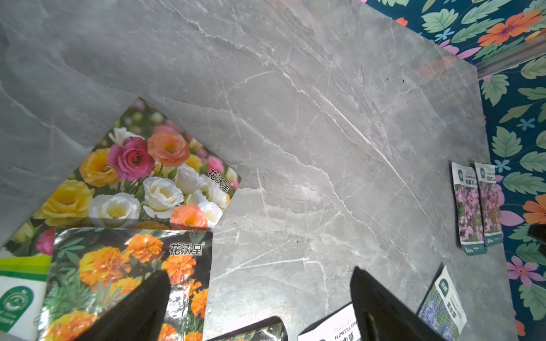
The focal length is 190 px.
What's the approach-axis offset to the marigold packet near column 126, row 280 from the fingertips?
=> The marigold packet near column 126, row 280: 1.4 in.
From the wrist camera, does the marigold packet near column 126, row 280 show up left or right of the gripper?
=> Left.
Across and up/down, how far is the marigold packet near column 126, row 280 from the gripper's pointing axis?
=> Move the gripper 4.3 in to the left and 2.0 in down.
